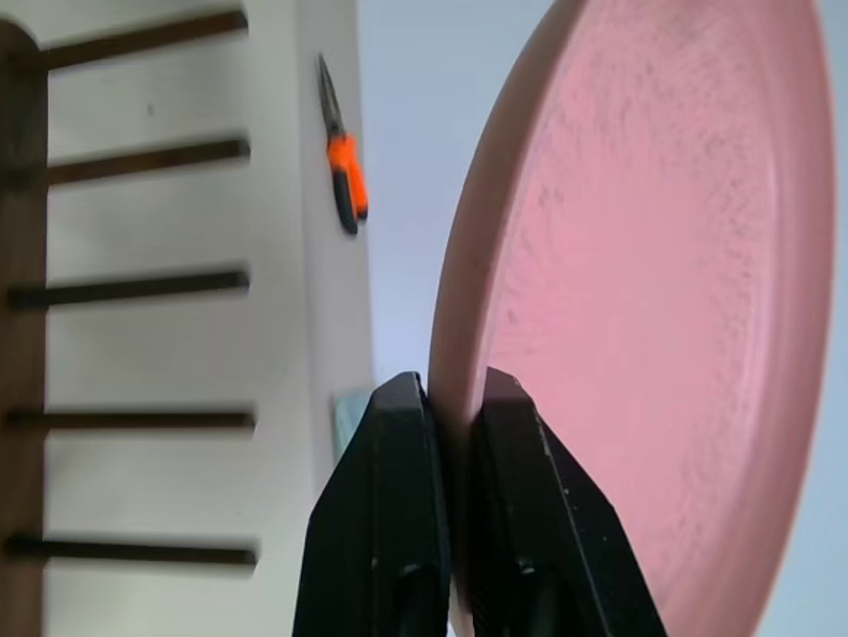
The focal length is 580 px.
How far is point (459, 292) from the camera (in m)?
0.08
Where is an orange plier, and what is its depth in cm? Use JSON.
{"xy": [349, 189], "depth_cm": 52.2}
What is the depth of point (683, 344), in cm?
17.4
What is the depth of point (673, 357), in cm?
17.0
